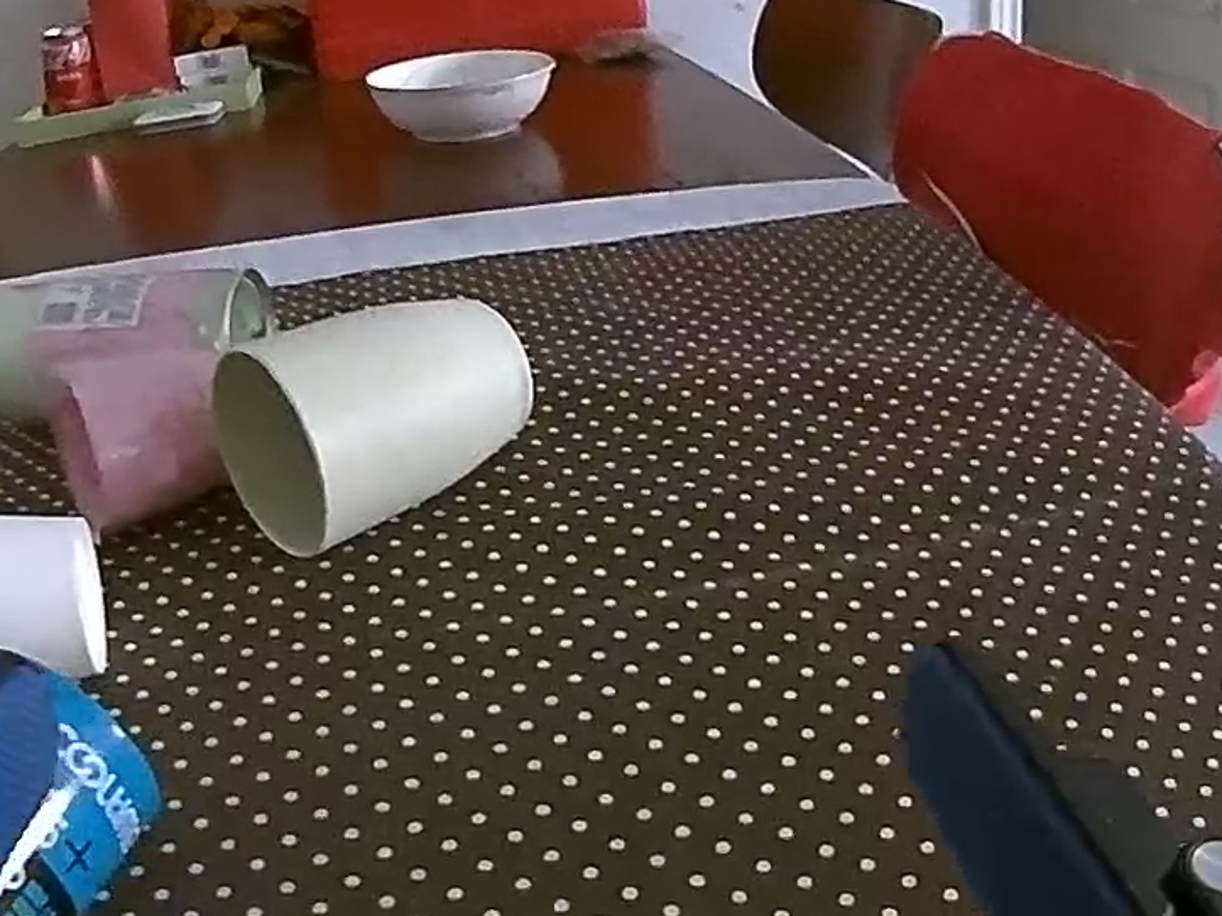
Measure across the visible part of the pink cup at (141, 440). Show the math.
True span ≈ 6.6 cm
Edges: (131, 351), (150, 518)
Span in the image = √((150 - 131)² + (518 - 351)²) = 168 px
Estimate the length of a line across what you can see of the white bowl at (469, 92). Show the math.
True span ≈ 14.8 cm
Edges: (376, 102), (546, 90)
Span in the image = √((546 - 376)² + (102 - 90)²) = 170 px
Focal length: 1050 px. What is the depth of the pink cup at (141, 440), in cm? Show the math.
Distance = focal length · true span / span in the image = 1050 · 6.6 / 168 = 41.2 cm
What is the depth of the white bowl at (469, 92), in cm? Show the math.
Distance = focal length · true span / span in the image = 1050 · 14.8 / 170 = 91.4 cm
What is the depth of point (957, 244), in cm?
57.9
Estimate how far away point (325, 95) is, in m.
1.150
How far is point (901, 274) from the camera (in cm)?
54.6
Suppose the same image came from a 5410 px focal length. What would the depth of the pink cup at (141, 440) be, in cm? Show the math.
Distance = focal length · true span / span in the image = 5410 · 6.6 / 168 = 212.5 cm
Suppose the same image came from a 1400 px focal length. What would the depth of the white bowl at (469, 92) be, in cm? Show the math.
Distance = focal length · true span / span in the image = 1400 · 14.8 / 170 = 121.9 cm
